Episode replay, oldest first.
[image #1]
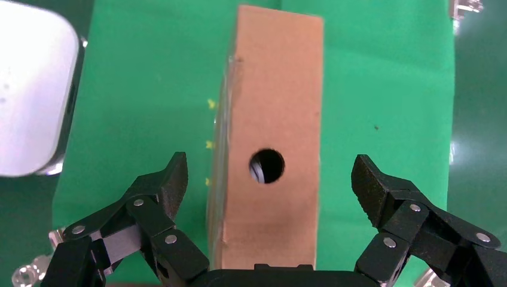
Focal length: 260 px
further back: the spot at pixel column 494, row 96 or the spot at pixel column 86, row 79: the spot at pixel column 494, row 96
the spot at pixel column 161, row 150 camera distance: 0.370 m
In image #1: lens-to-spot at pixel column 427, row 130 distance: 0.431 m
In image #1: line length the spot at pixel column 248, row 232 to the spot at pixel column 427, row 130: 0.421 m
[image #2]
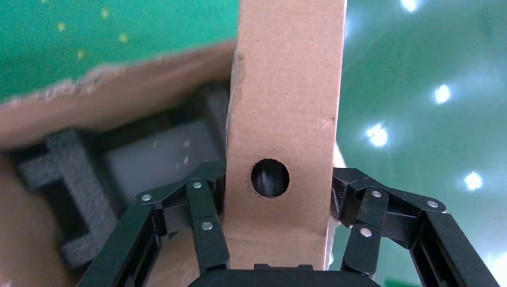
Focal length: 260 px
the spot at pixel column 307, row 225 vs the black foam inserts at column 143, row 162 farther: the black foam inserts at column 143, row 162
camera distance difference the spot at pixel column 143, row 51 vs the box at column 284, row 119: 0.372 m
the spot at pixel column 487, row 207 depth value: 0.791 m
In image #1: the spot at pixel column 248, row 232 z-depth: 0.134 m
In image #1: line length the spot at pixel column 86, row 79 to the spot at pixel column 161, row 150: 0.142 m
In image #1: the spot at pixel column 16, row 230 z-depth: 0.354 m
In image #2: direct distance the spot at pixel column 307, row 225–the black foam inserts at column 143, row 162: 0.465 m
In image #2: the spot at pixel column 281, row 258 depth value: 0.123 m
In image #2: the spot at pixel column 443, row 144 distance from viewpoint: 0.737 m
